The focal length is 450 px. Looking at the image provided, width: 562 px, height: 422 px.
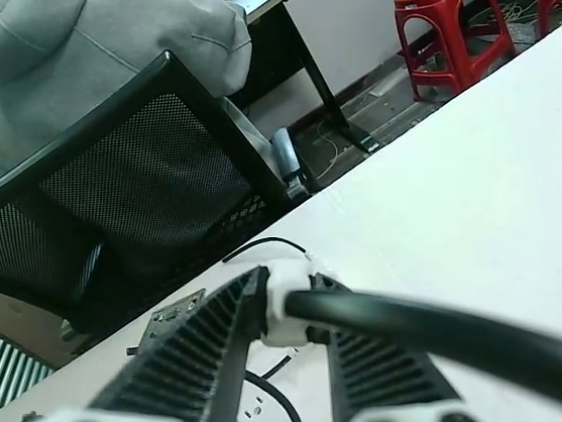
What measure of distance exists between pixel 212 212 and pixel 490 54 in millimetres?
1512

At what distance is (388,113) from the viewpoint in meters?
2.088

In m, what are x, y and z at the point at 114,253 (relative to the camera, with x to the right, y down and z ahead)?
(-0.300, 0.078, 0.840)

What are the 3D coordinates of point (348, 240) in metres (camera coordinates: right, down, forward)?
(0.065, 0.028, 0.431)

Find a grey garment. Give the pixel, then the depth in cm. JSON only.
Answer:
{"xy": [105, 39], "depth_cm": 71.1}

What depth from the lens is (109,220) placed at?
763 mm

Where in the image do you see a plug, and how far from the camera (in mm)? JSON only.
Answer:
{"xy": [276, 327], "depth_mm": 121}

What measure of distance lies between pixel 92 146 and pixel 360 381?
656 millimetres

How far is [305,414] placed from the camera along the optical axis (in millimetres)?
316

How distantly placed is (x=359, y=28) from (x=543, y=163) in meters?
2.076

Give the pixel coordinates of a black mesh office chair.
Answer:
[125,201]

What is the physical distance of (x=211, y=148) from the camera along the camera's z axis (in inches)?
29.24

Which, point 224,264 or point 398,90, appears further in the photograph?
point 398,90

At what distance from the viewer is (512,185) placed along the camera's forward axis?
375mm

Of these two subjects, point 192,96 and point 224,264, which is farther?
point 192,96

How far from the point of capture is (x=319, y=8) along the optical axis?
216.1 cm

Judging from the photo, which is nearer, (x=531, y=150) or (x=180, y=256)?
(x=531, y=150)

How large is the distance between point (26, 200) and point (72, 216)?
0.071m

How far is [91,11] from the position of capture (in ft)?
2.277

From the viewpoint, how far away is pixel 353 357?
0.310 ft
